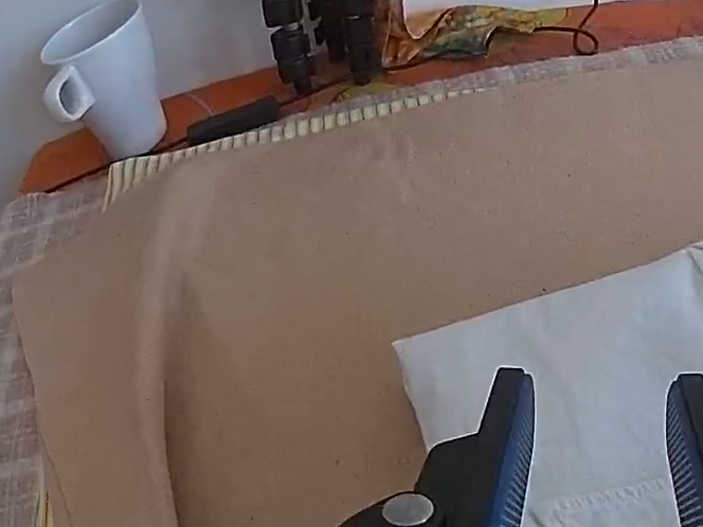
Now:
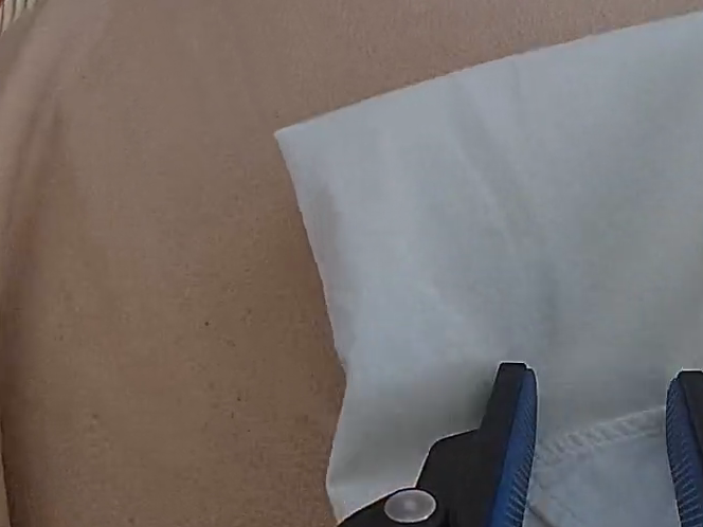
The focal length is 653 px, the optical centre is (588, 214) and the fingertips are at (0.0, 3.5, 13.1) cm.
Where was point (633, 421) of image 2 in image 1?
[629, 492]
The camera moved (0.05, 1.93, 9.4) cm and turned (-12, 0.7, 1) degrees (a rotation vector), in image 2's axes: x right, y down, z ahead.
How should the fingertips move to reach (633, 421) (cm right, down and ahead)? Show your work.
Match in image 1: (629, 492)
Lens distortion: too large to triangulate
Depth by eye ≈ 13.3 cm
Right of the camera ≈ 0.9 cm
Down from the camera ≈ 4.4 cm
Offset = (right, down, depth) - fingertips = (0.9, 4.4, 13.3) - (0.0, 3.5, 13.1) = (0.9, 0.9, 0.2) cm
If I closed now, would that point be between the fingertips? yes
